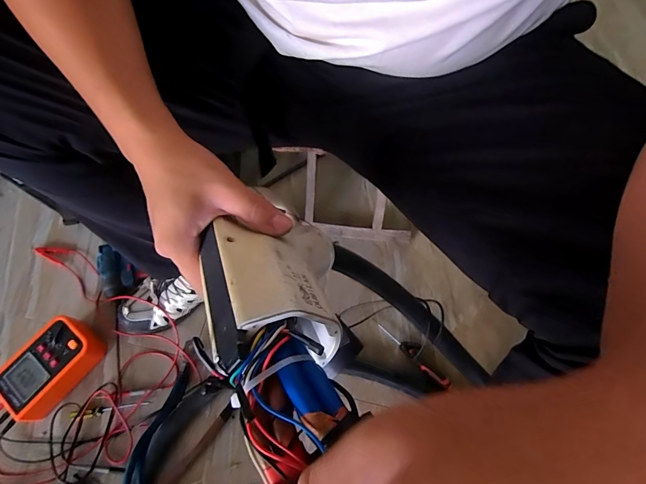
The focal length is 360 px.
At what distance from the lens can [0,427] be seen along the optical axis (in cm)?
60.4

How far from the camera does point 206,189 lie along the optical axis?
261mm

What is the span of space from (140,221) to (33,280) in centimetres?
49.8

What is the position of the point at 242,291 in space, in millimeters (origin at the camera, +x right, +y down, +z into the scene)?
(-47, 29, 208)

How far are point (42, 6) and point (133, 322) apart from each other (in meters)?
0.522

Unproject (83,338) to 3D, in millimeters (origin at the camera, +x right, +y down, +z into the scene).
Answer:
(-432, 174, 629)

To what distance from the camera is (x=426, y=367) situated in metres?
0.646

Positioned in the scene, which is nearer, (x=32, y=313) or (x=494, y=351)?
(x=494, y=351)

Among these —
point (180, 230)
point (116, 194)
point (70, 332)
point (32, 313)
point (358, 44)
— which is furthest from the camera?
point (32, 313)

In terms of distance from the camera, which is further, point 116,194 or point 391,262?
point 391,262

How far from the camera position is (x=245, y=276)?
0.218m

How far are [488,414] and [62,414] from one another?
77.3 centimetres

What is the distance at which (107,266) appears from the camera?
2.283 ft

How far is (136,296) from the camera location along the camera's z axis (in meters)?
0.670

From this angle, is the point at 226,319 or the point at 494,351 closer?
the point at 226,319

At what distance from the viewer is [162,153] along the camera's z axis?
0.260 meters

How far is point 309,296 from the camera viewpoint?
0.220 m

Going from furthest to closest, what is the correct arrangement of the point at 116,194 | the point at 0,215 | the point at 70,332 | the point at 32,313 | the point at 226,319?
the point at 0,215, the point at 32,313, the point at 70,332, the point at 116,194, the point at 226,319

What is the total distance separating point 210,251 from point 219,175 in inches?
2.22

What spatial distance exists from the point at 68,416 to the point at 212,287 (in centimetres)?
61.3

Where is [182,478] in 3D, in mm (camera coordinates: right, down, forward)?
(-233, 390, 587)

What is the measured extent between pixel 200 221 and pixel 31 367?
60.5 centimetres

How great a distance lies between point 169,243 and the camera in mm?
257
